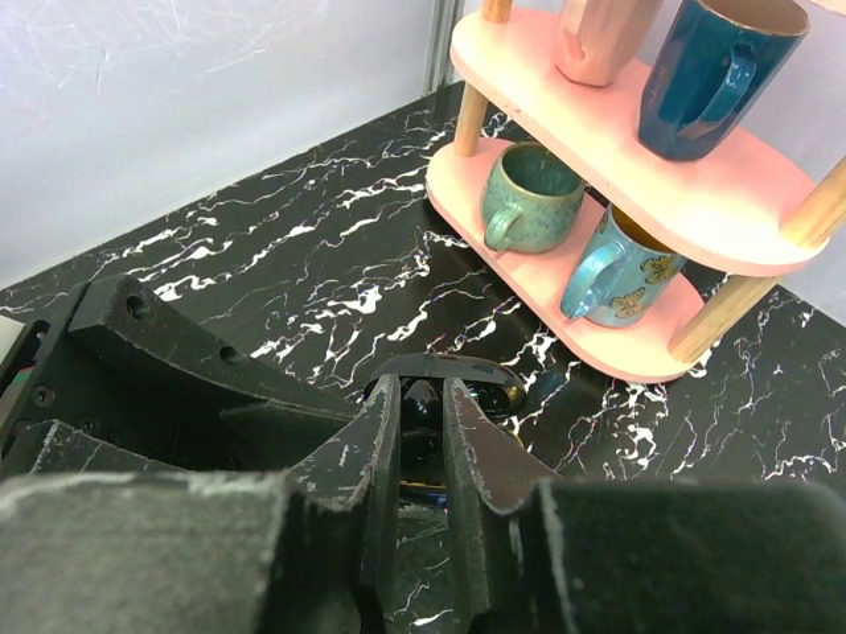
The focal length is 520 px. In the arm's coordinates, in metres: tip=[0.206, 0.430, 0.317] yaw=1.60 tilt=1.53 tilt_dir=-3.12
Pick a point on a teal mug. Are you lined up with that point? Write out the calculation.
Teal mug: at (533, 197)
Going straight down, the gripper lands at: (419, 403)
Error right in the picture ≈ 0.123 m
Error up in the picture ≈ 0.324 m
Picture right, in the arm's axes = (cos(yaw), sin(yaw)) = (cos(1.60), sin(1.60)) = (-0.029, 1.000)
Picture up, in the arm's axes = (-sin(yaw), cos(yaw)) = (-1.000, -0.029)
Move = error right × picture right + error up × picture up = 0.123 × (-0.029, 1.000) + 0.324 × (-1.000, -0.029) = (-0.328, 0.114) m
Target = tip + move = (0.206, 0.430) + (-0.328, 0.114) = (-0.122, 0.544) m
Distance to move = √((-0.328)² + 0.114²) = 0.347 m
Lined up (within 0.02 m)? 0.347 ≥ 0.02, so no
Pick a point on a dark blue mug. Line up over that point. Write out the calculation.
Dark blue mug: at (723, 49)
Going straight down, the gripper lands at: (419, 403)
Error right in the picture ≈ 0.198 m
Error up in the picture ≈ 0.268 m
Picture right, in the arm's axes = (cos(yaw), sin(yaw)) = (cos(1.60), sin(1.60)) = (-0.029, 1.000)
Picture up, in the arm's axes = (-sin(yaw), cos(yaw)) = (-1.000, -0.029)
Move = error right × picture right + error up × picture up = 0.198 × (-0.029, 1.000) + 0.268 × (-1.000, -0.029) = (-0.274, 0.190) m
Target = tip + move = (0.206, 0.430) + (-0.274, 0.190) = (-0.068, 0.620) m
Distance to move = √((-0.274)² + 0.190²) = 0.333 m
Lined up already (within 0.02 m)? 0.333 ≥ 0.02, so no
